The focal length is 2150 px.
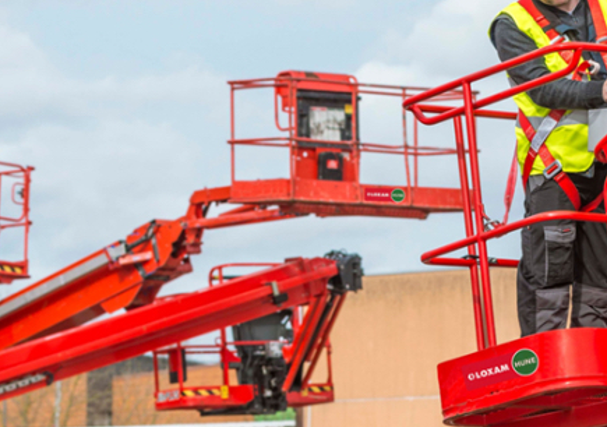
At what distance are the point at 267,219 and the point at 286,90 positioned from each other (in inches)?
57.3

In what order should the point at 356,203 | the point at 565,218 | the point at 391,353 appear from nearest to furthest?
1. the point at 565,218
2. the point at 356,203
3. the point at 391,353

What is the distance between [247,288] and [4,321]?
11.6 feet

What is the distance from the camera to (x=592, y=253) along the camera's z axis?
9.98 meters

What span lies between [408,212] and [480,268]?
12186 millimetres

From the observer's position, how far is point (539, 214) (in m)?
9.33

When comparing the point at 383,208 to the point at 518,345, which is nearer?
the point at 518,345

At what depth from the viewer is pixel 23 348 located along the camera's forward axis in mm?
20548

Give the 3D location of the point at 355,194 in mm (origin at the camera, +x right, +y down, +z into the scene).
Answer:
(511, -186, 21301)

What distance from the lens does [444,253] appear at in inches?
408

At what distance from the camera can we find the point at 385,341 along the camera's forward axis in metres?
30.1

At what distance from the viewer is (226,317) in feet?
71.9

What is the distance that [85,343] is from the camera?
20.7 meters

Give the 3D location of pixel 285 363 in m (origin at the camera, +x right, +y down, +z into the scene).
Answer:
(-0.21, 1.75, 25.14)

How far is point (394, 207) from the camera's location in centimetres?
2169

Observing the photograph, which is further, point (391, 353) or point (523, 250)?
point (391, 353)

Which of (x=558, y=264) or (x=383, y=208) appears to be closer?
(x=558, y=264)

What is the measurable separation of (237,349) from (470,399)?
51.5ft

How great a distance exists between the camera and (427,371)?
29.3m

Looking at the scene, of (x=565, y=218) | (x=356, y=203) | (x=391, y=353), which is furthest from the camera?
(x=391, y=353)

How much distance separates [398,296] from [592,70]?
20.2m

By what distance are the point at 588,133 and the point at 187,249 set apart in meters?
13.3

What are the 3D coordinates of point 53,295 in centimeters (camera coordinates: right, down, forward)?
(-274, 90, 2368)
